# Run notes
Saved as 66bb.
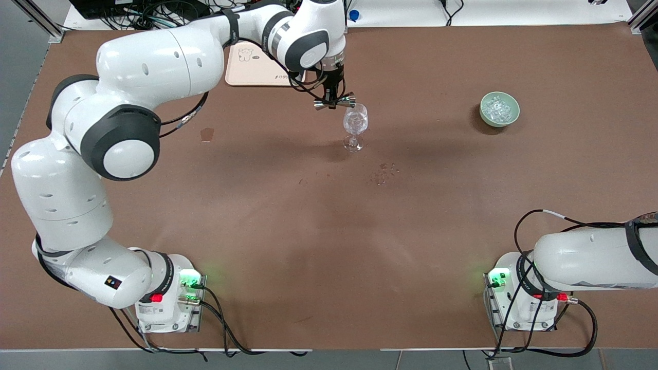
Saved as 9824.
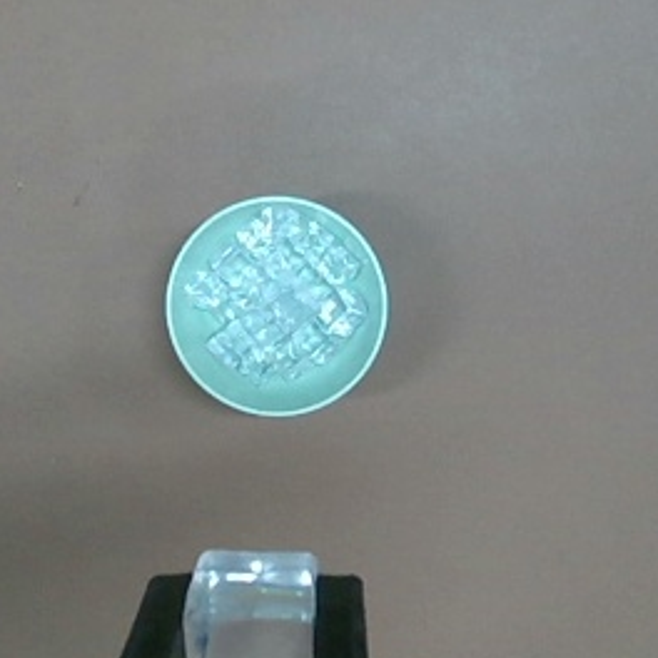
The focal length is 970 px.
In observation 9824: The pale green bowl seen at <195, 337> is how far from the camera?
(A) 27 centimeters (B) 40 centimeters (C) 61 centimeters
C

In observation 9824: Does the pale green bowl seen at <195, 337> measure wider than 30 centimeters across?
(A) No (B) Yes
A

